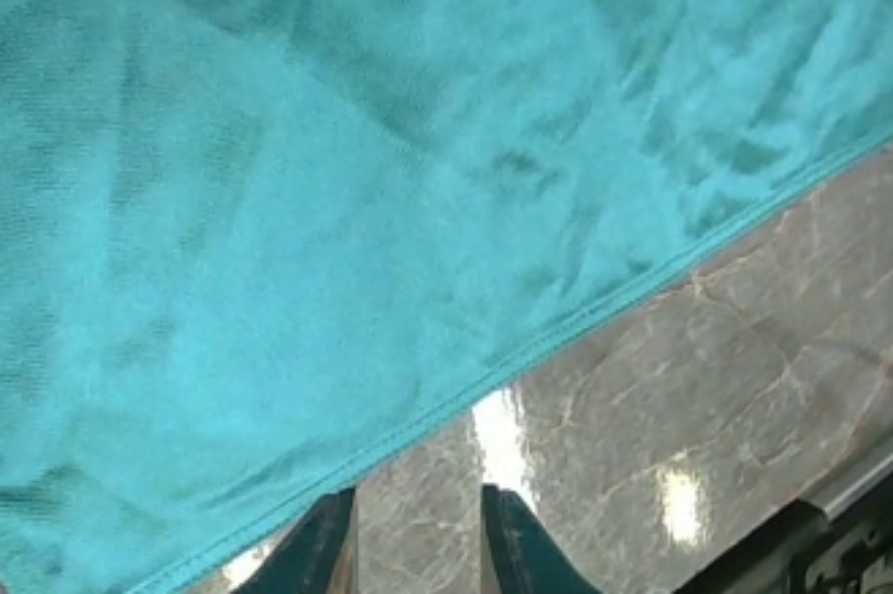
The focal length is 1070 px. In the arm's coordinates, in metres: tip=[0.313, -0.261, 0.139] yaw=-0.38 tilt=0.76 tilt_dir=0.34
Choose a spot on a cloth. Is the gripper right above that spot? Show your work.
Cloth: pixel (204, 93)
Where the gripper would land: (98, 276)
Error right in the image ≈ 0.029 m
Error up in the image ≈ 0.040 m
Image right, in the arm's axes = (cos(yaw), sin(yaw)) = (cos(-0.38), sin(-0.38)) = (0.929, -0.371)
Image up, in the arm's axes = (-sin(yaw), cos(yaw)) = (0.371, 0.929)
Move = error right × image right + error up × image up = 0.029 × (0.929, -0.371) + 0.040 × (0.371, 0.929) = (0.042, 0.026) m
New position = tip + move = (0.313, -0.261) + (0.042, 0.026) = (0.355, -0.235) m
Length of the move = √(0.042² + 0.026²) = 0.049 m
Lined up (within 0.02 m)? 0.049 ≥ 0.02, so no
